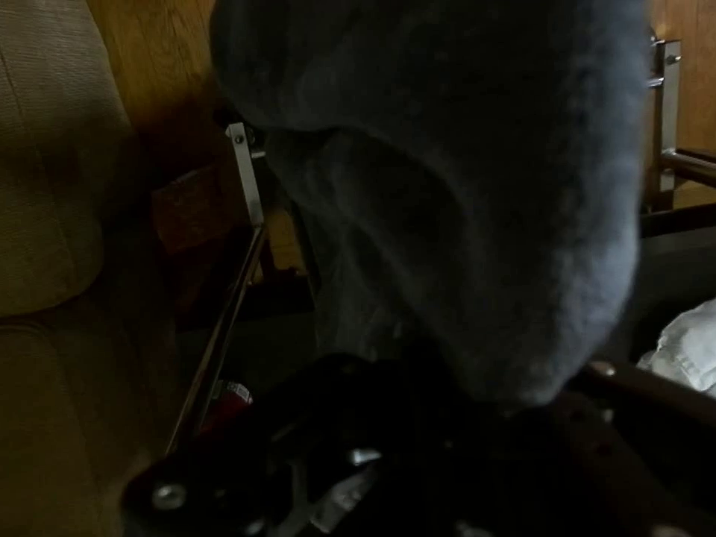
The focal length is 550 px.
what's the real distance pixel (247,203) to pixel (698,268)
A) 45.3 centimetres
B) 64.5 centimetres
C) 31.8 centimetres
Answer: B)
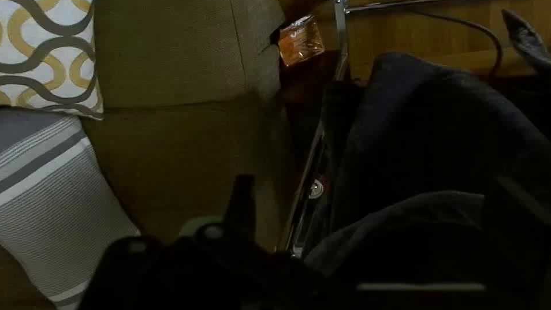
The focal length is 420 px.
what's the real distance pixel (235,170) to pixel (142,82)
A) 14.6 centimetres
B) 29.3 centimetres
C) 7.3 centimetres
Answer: B)
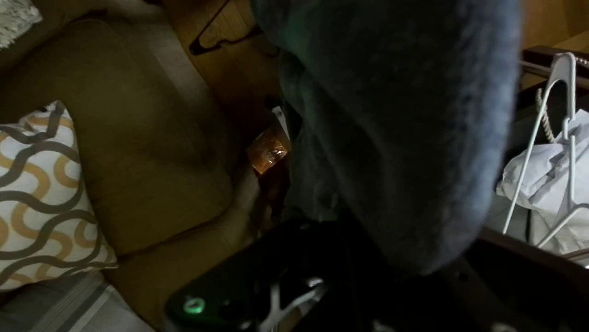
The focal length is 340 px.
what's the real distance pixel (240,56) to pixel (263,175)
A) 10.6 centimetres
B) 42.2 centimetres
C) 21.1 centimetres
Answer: B)
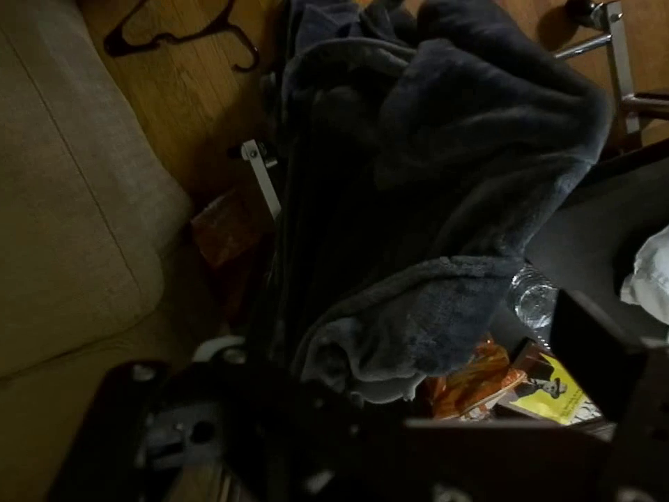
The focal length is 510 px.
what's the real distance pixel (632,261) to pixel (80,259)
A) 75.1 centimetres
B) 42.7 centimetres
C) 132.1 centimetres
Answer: A)
